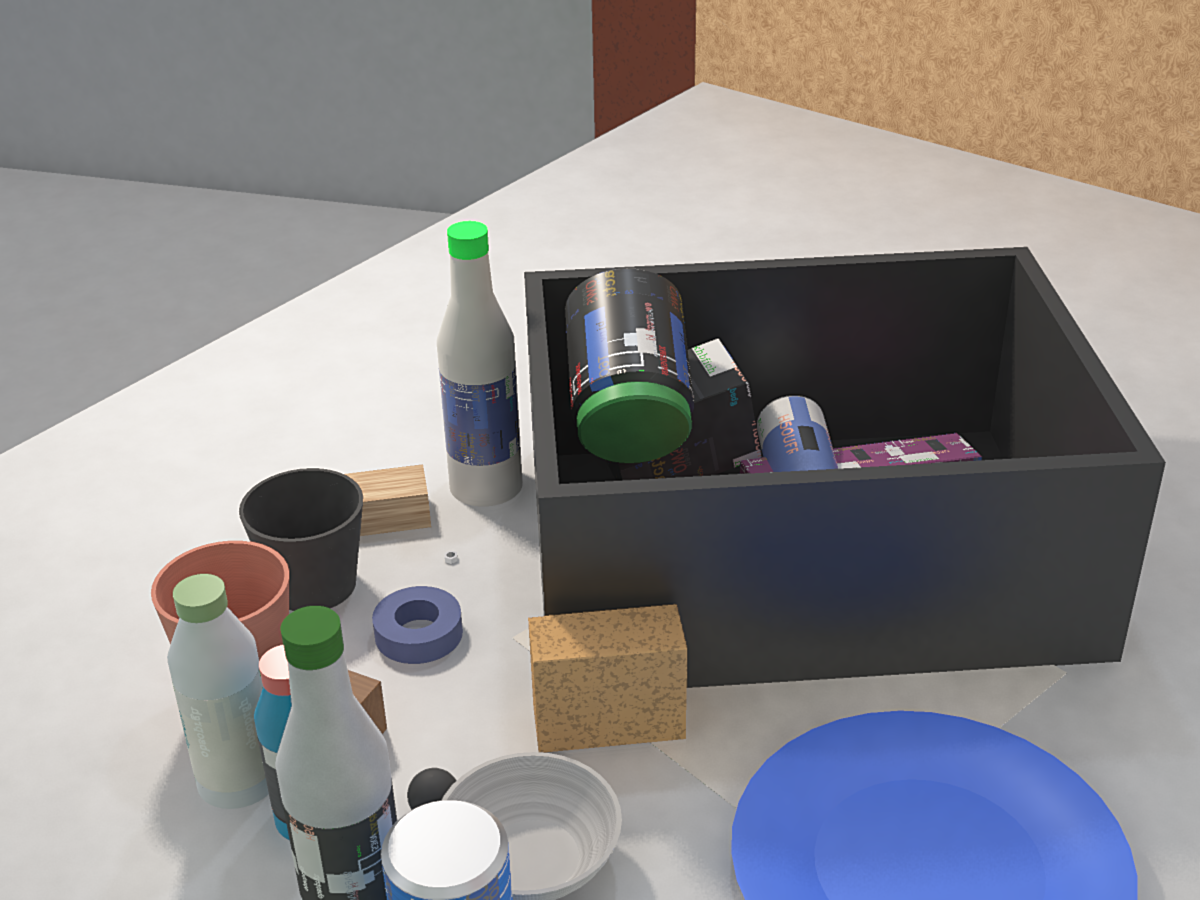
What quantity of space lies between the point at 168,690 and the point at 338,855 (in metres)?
0.297

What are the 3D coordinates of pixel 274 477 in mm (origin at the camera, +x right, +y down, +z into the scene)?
(-242, 20, 1168)

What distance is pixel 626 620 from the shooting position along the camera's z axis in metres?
1.020

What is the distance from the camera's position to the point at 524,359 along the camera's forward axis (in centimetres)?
144.8

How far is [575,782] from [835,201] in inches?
35.93

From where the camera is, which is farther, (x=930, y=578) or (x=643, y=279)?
(x=643, y=279)

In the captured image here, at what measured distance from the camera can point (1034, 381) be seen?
1208mm

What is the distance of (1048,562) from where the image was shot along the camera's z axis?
104.2 centimetres

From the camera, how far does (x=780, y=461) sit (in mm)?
1183

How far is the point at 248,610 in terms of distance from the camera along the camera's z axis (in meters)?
1.081

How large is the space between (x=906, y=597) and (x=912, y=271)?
307mm

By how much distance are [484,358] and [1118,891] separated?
0.575m

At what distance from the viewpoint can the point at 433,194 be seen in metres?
3.648

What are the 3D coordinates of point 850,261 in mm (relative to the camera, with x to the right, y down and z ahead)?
(196, -148, 1233)

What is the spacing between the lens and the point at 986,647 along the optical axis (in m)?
1.081

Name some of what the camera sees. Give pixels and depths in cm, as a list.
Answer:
- bottle (217,694): 94.6 cm

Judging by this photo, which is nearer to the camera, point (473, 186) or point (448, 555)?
point (448, 555)

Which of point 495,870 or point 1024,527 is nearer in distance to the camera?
point 495,870
